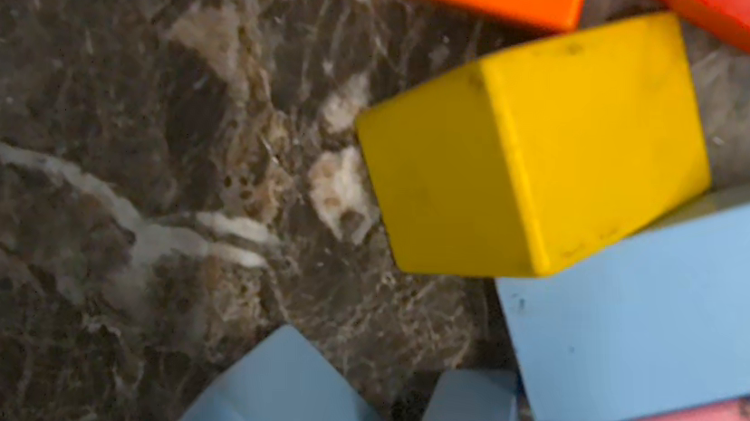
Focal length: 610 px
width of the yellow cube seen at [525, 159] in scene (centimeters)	2.8
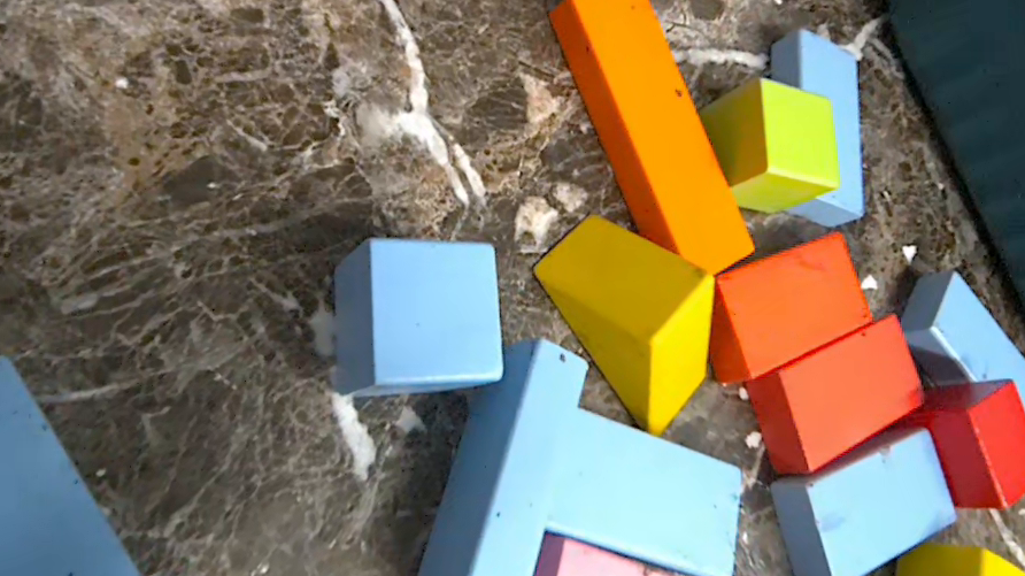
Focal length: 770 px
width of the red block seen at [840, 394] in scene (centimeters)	3.0
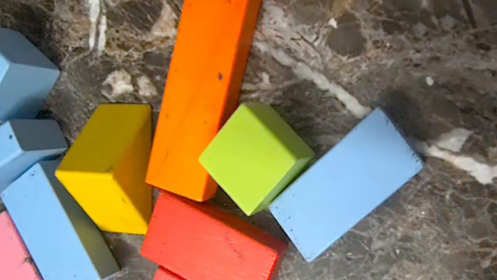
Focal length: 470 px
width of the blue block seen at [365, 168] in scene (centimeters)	2.8
